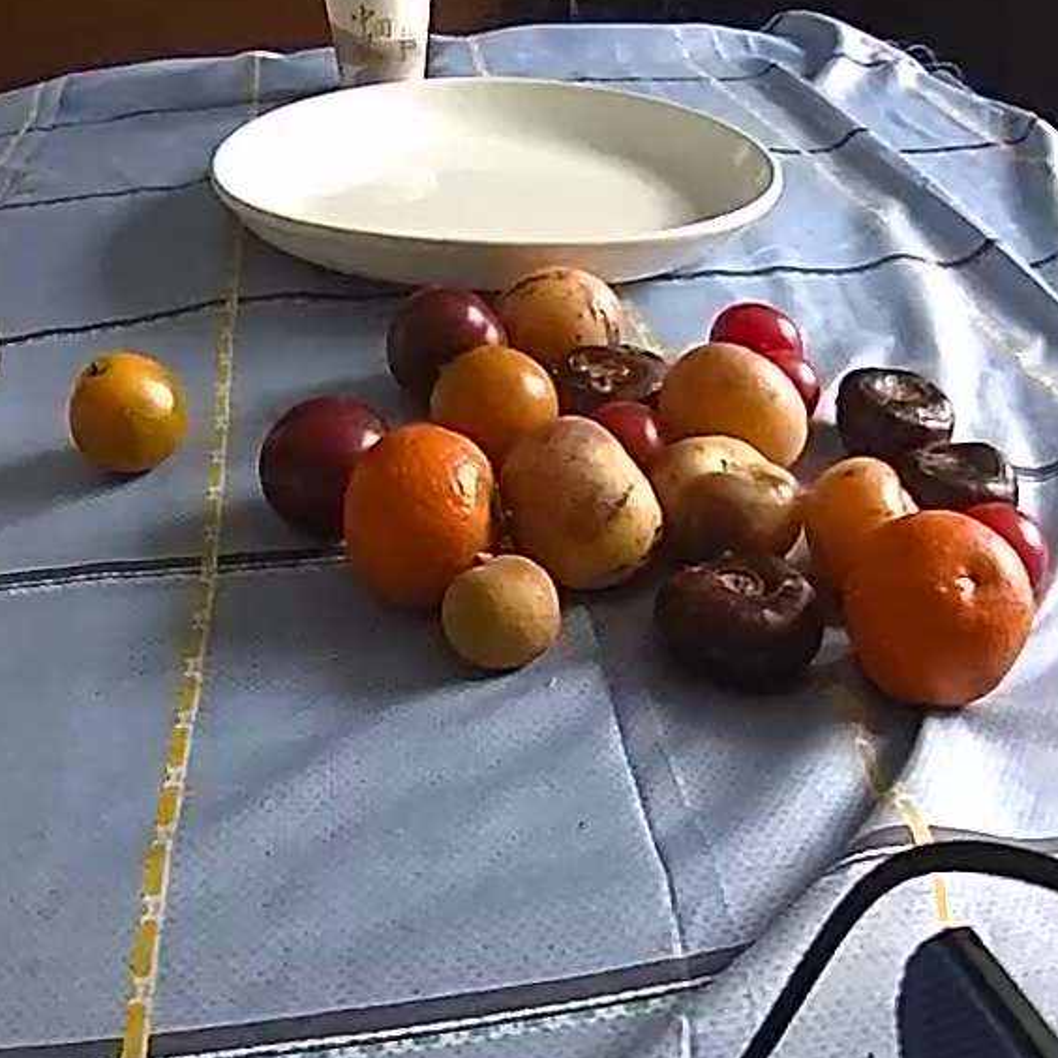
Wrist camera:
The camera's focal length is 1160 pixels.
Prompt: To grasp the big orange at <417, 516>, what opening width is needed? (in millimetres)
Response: 37

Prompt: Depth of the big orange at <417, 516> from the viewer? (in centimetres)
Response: 28.2

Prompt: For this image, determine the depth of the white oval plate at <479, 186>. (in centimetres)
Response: 53.5

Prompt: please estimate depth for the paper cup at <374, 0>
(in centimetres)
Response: 63.1

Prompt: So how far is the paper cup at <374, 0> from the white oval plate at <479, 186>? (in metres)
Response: 0.200

